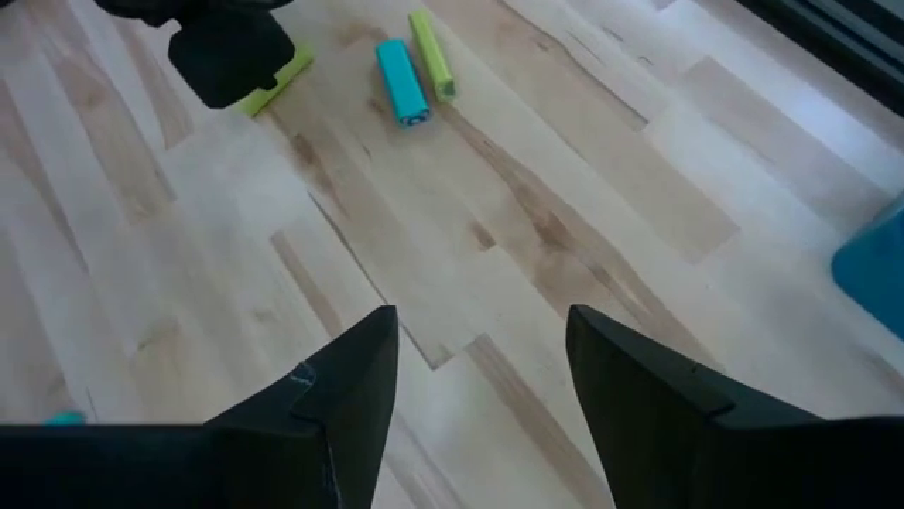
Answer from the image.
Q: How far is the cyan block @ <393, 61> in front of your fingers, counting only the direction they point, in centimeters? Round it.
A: 30 centimeters.
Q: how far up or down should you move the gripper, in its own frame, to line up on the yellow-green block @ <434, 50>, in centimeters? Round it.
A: In the gripper's own frame, the vertical correction needed to align with the yellow-green block @ <434, 50> is 8 centimeters up.
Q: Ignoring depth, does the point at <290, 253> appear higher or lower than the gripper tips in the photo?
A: In the photo, the point at <290, 253> appears higher than the gripper tips.
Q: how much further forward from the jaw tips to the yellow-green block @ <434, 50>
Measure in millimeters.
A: About 301 millimeters.
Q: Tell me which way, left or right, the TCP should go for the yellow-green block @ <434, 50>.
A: Left.
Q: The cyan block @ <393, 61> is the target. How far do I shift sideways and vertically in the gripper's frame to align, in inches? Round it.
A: The sideways and vertical offset from the gripper's axis to the cyan block @ <393, 61> is 2 inches to the left and 3 inches up.
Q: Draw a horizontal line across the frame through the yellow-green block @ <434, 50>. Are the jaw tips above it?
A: No.
